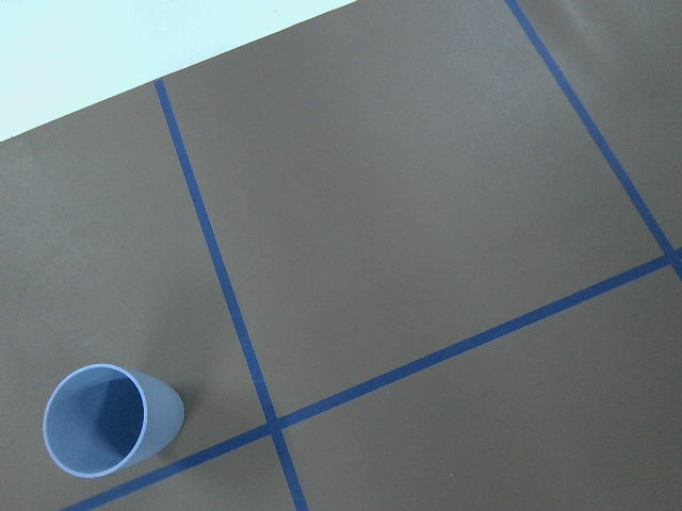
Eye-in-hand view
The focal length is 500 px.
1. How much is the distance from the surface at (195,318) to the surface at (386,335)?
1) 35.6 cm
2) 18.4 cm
2
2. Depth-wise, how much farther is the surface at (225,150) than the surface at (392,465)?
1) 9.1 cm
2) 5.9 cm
1
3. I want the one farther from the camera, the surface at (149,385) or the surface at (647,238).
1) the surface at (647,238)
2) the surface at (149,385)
1
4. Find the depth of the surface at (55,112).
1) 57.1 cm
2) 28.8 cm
1
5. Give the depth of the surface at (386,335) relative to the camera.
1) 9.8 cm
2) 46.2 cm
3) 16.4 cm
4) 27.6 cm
2
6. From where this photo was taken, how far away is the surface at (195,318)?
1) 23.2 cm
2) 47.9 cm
2
